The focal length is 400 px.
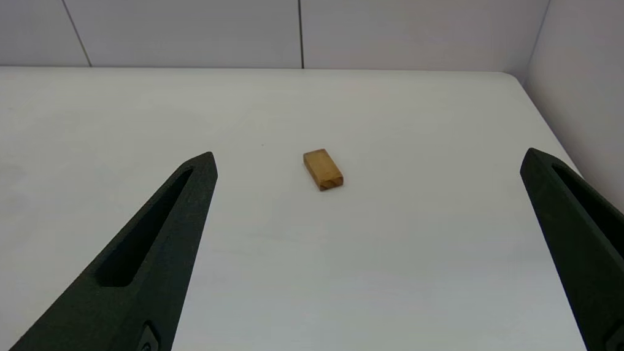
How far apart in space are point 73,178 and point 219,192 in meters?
0.185

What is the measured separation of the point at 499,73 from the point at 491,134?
200 mm

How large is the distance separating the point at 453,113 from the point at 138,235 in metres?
0.553

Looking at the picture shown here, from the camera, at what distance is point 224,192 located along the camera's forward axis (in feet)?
1.506

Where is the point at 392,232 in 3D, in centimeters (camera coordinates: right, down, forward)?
(8.3, 5.9, 40.1)

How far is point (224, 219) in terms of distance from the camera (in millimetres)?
426

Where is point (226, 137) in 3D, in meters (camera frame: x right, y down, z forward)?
(-0.116, -0.052, 0.549)

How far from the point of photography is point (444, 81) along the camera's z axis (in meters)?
0.656

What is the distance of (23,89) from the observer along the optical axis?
0.682 metres

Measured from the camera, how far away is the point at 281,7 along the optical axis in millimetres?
626

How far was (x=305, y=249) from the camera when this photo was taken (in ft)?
1.277

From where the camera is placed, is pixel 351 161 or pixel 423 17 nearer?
pixel 351 161

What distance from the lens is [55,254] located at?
0.398 m

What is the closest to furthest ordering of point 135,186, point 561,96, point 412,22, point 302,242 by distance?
point 302,242
point 135,186
point 561,96
point 412,22

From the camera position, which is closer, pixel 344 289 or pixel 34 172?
pixel 344 289

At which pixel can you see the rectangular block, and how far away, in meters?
(323, 169), 0.458 meters

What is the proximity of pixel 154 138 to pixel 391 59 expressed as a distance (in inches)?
15.67

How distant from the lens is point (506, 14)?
0.603 m
